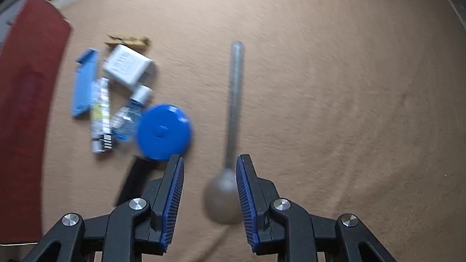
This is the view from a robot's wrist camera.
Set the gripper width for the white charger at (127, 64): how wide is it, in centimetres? 3.6 centimetres
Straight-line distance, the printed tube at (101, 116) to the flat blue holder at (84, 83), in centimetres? 5.5 centimetres
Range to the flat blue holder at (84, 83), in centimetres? 23.4 centimetres
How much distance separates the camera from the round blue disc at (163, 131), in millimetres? 189 millimetres
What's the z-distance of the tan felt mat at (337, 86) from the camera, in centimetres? 18.5 centimetres
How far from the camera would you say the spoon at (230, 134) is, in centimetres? 18.9 centimetres
